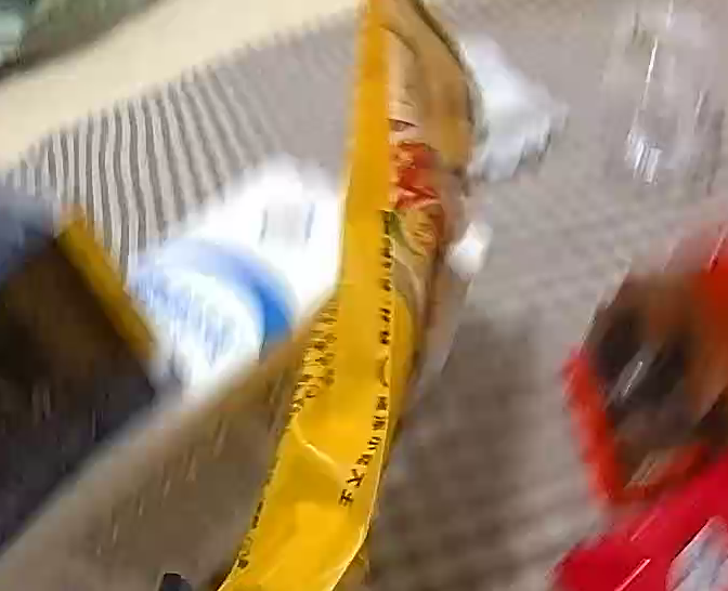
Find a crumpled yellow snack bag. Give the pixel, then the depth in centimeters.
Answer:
[360,373], 10.9 centimeters

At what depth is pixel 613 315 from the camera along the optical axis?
19.1 cm

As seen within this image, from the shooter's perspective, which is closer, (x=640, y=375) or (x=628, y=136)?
(x=640, y=375)

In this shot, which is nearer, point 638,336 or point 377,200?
point 377,200

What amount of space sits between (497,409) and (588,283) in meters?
0.077

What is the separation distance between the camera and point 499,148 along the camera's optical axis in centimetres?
36.1

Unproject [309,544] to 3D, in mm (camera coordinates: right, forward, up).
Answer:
(-8, 97, -38)

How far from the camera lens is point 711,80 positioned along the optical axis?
0.380 meters

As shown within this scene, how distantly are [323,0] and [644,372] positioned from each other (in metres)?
0.587

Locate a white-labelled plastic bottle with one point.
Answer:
[230,287]

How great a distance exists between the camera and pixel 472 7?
0.532 meters

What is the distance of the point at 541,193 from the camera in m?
0.327

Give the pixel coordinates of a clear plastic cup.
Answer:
[663,103]

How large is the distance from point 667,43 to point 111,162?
425 millimetres

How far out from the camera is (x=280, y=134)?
43.5 centimetres

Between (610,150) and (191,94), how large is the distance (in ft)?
1.154

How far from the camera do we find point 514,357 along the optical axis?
253 millimetres

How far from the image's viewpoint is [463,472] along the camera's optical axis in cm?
22.2

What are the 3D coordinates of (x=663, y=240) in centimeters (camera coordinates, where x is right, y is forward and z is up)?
(13.9, 28.5, 3.0)

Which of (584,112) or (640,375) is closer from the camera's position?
(640,375)
